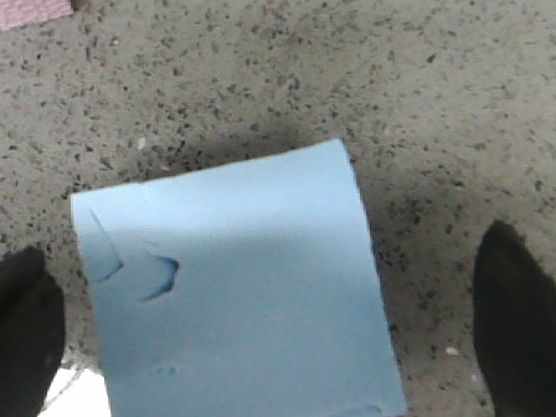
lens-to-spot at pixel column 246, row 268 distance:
12.9 centimeters
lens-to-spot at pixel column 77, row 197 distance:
12.8 centimeters
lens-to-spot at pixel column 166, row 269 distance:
12.8 centimeters
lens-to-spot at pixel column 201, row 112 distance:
19.0 centimeters
